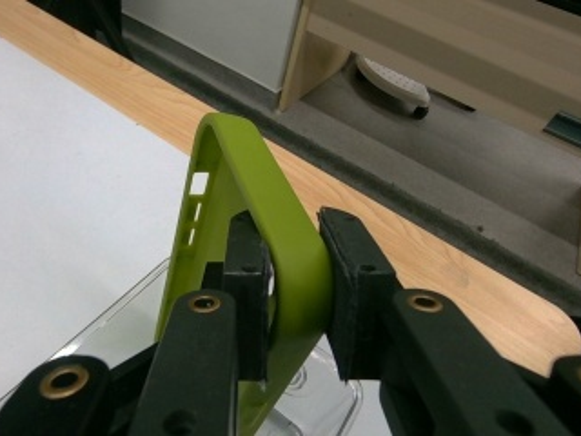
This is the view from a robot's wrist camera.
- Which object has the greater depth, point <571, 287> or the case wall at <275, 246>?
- point <571, 287>
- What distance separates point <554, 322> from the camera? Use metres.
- 0.33 metres
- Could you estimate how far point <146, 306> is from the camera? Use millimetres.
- 231 millimetres
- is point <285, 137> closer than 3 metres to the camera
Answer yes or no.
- yes
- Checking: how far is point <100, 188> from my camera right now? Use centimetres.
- 28 centimetres
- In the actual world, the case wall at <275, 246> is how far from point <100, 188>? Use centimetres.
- 24 centimetres
